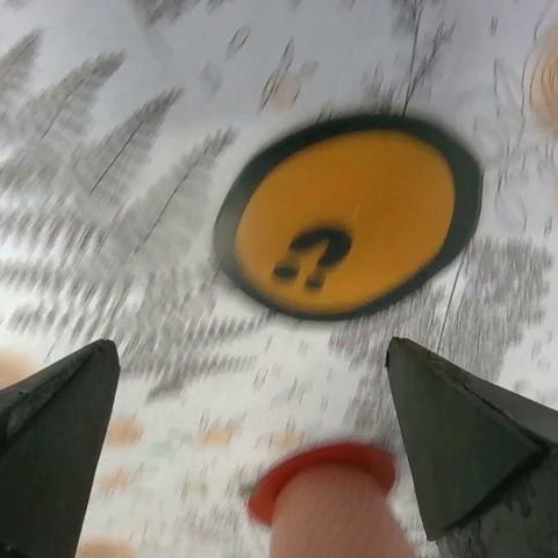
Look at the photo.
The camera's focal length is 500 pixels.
<question>Exercise: find the lateral displacement from the fingertips to the red coaster located at (323, 465).
A. right by 3.6 cm
B. left by 3.6 cm</question>
<answer>A.</answer>
<question>How far left or right of the fingertips is the orange coaster located at (349, 215)?
A. right by 3.3 cm
B. left by 3.3 cm</question>
<answer>A.</answer>
<question>Along the approach direction, how far is the red coaster located at (323, 465) past the fingertips in cm?</question>
<answer>1.2 cm.</answer>
<question>6 cm forward along the gripper axis — would that still leave it short of the orange coaster located at (349, 215)?
A. No
B. Yes</question>
<answer>A.</answer>
